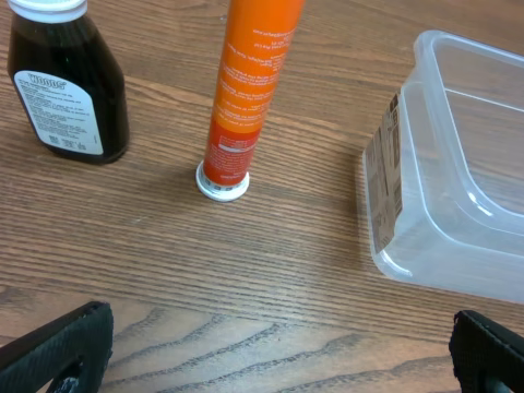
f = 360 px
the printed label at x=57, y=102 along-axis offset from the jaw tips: 103 millimeters
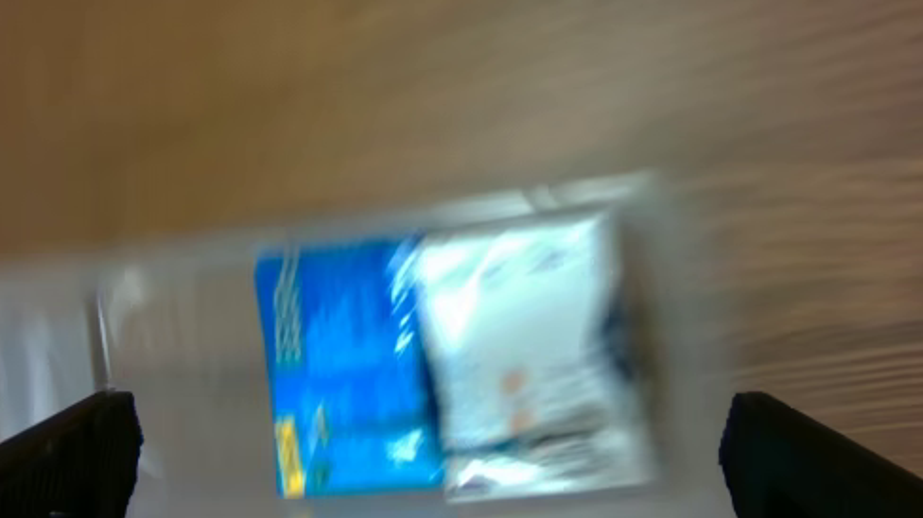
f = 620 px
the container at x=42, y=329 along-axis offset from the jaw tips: 223 millimeters
